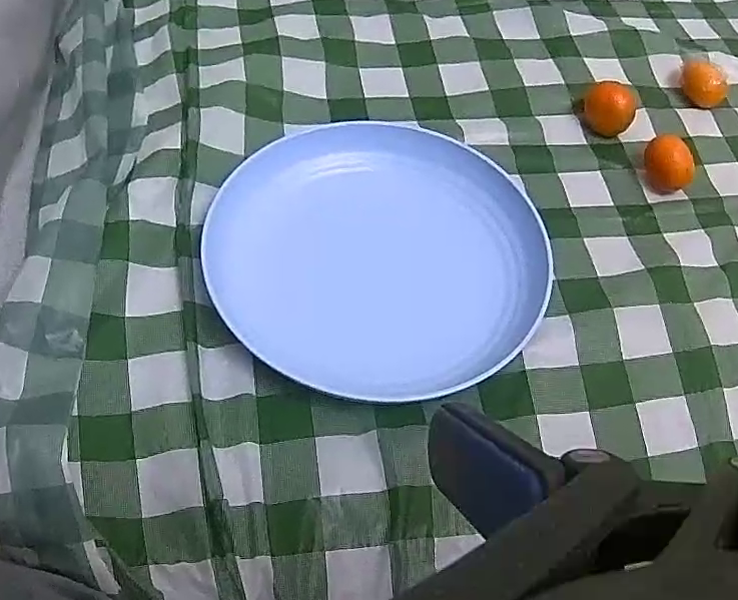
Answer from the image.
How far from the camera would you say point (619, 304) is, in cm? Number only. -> 42.1
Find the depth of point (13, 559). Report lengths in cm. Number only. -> 29.2
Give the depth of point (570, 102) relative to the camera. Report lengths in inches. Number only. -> 20.6
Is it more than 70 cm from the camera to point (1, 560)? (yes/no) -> No
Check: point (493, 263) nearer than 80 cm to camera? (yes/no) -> Yes
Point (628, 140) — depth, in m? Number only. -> 0.505
